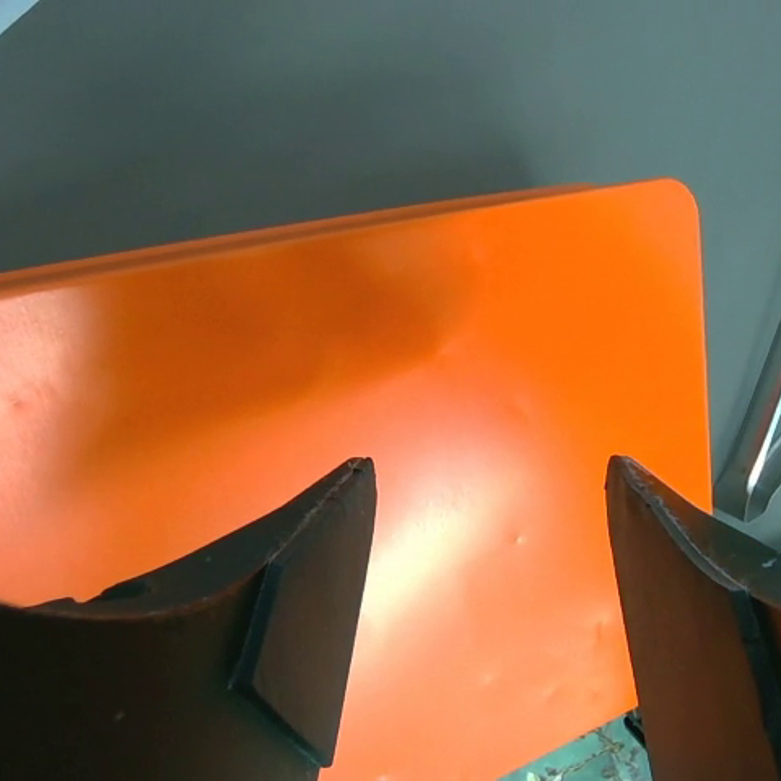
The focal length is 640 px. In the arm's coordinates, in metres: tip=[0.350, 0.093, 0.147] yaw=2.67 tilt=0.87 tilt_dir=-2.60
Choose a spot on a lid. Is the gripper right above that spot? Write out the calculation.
Lid: at (493, 423)
Where the gripper would land: (423, 442)
Gap right in the picture: about 0.022 m
Gap up in the picture: about 0.003 m
Picture right, in the arm's axes = (cos(yaw), sin(yaw)) = (cos(2.67), sin(2.67)) = (-0.891, 0.454)
Picture up, in the arm's axes = (-sin(yaw), cos(yaw)) = (-0.454, -0.891)
Move = gap right * picture right + gap up * picture up = 0.022 * (-0.891, 0.454) + 0.003 * (-0.454, -0.891) = (-0.021, 0.007) m
Target = tip + move = (0.350, 0.093) + (-0.021, 0.007) = (0.329, 0.100) m
Distance to move = sqrt((-0.021)^2 + 0.007^2) = 0.022 m
Lined up (within 0.02 m)? 0.022 >= 0.02, so no
